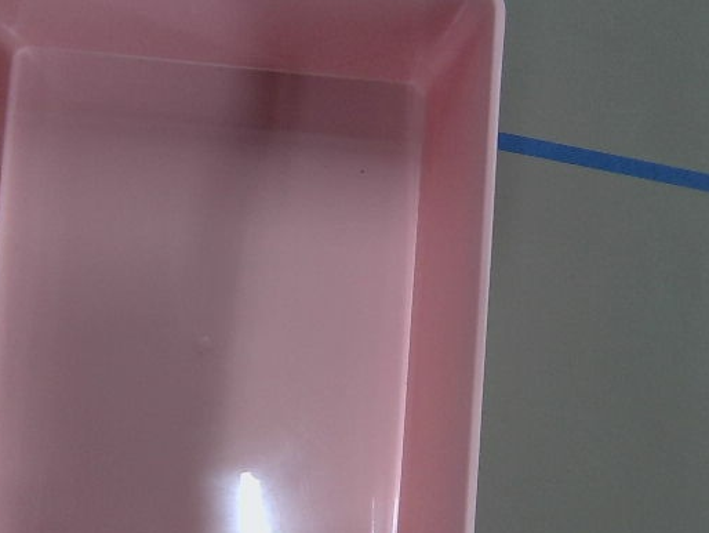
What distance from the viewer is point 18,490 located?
0.322 metres

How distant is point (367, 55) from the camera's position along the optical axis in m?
0.328

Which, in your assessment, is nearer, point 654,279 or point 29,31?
point 29,31

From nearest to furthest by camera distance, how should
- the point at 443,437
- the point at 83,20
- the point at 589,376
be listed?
the point at 443,437 → the point at 83,20 → the point at 589,376

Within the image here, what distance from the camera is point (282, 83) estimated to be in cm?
34.7

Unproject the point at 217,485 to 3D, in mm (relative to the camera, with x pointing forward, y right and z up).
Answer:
(332, -72, -115)

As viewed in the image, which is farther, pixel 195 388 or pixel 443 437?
pixel 195 388

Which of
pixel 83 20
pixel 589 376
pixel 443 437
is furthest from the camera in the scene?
pixel 589 376

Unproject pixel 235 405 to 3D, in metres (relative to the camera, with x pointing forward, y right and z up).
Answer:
(0.336, -0.063, -0.074)

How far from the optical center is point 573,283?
1.189 feet

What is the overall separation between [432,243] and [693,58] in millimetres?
200

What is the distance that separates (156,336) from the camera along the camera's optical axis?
334 millimetres

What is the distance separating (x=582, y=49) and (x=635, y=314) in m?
0.155

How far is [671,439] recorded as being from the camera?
0.364 metres

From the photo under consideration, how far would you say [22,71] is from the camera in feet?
1.092

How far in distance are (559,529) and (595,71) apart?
0.261 m

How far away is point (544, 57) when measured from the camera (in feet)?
1.207

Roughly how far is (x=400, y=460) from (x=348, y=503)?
0.036m

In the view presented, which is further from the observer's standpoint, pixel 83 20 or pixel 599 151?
pixel 599 151

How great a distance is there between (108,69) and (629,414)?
34.3 cm

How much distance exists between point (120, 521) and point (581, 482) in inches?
9.89

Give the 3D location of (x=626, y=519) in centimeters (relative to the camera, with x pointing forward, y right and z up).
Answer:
(35.9, 15.4, -14.4)

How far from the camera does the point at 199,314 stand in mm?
337
